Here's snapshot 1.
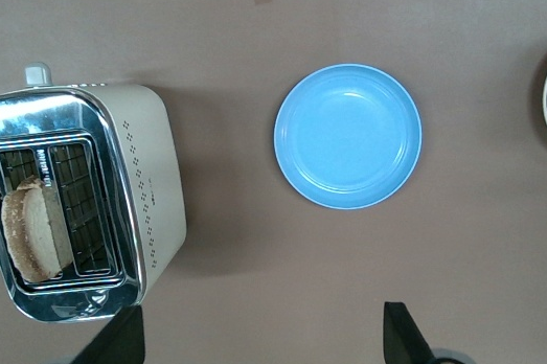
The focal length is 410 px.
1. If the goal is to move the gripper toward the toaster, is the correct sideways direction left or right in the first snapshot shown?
left
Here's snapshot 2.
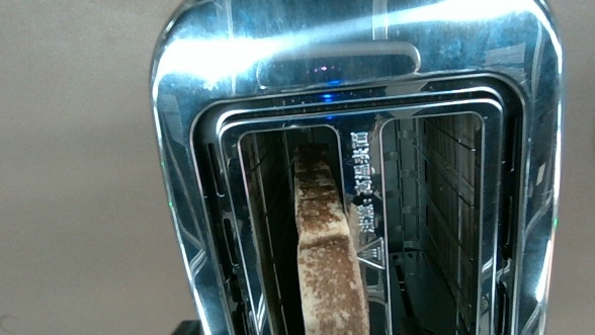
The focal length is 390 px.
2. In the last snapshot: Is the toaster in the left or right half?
right
